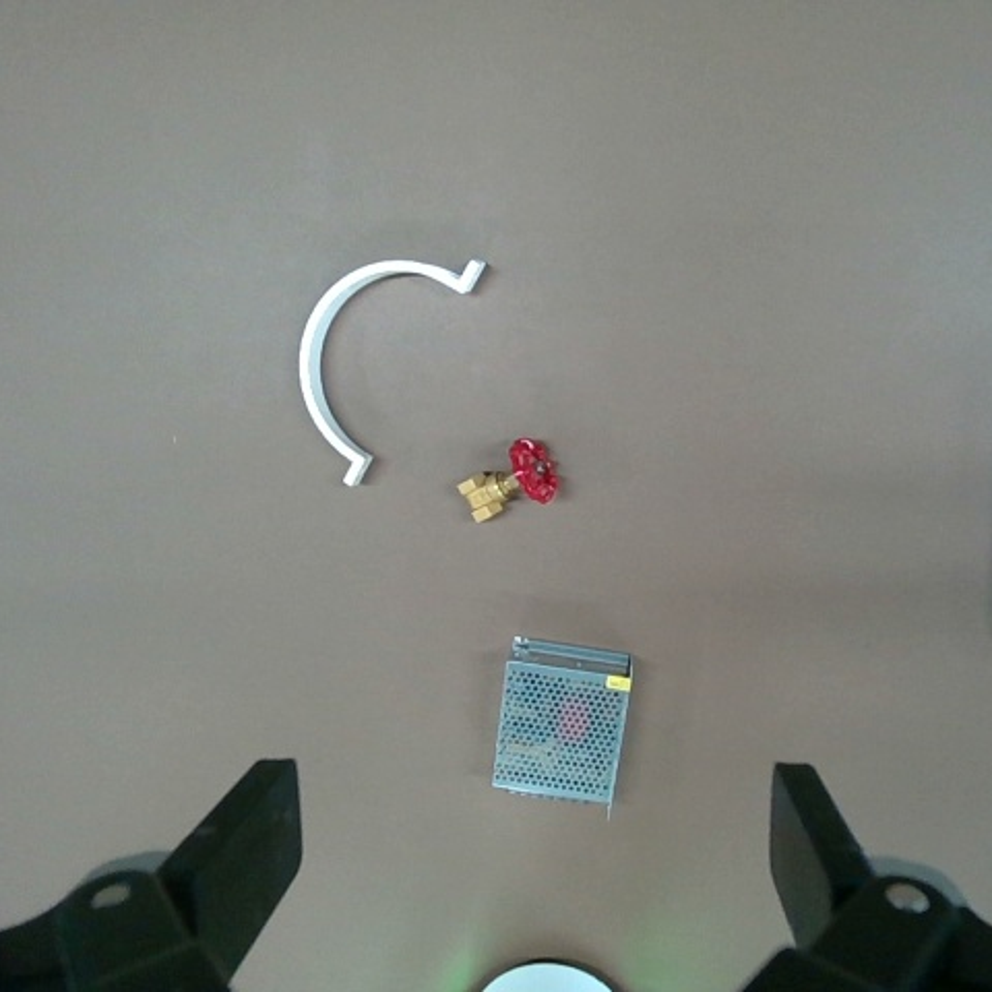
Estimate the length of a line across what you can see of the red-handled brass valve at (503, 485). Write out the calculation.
Real size ≈ 7.4 cm
Endpoints: (468, 503), (553, 461)
Size in pixels = √((553 - 468)² + (503 - 461)²) = 95 px
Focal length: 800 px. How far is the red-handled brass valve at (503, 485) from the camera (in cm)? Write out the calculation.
Depth = focal length × real size / size in pixels = 800 × 7.4 / 95 = 62.3 cm
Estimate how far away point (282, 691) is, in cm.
68.0
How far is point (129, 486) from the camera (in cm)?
65.7
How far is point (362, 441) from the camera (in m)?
0.641
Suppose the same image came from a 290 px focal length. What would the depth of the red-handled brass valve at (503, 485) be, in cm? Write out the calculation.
Depth = focal length × real size / size in pixels = 290 × 7.4 / 95 = 22.6 cm
